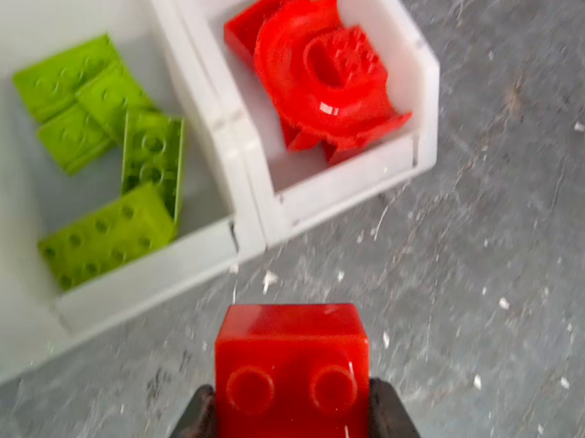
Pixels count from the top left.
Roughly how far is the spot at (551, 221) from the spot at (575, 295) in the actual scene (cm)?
~4.9 centimetres
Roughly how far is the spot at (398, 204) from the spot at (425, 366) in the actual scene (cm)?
~9.8 centimetres
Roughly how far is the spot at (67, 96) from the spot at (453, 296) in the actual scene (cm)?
~27.5 centimetres
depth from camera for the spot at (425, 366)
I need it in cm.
~27.2 centimetres
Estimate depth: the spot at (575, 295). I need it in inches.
~11.6 inches
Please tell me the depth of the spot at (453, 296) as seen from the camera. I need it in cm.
~28.3 centimetres
